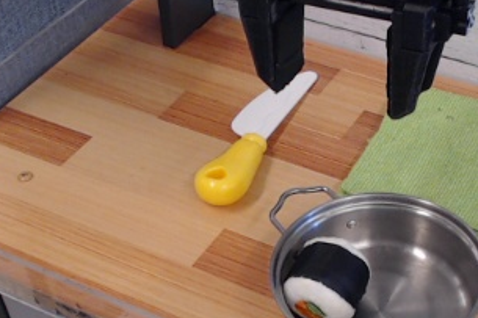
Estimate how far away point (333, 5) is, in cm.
36.5
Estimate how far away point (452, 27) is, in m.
0.349
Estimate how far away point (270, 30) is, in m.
0.373
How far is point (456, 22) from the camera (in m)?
0.347
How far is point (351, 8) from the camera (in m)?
0.362
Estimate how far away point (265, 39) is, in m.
0.377
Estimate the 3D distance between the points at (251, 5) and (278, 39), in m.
0.019
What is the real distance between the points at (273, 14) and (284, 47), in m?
0.020
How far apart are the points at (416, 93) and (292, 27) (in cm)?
6.3
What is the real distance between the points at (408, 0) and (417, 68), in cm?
2.6
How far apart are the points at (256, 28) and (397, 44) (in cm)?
6.0
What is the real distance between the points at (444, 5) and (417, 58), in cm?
2.1
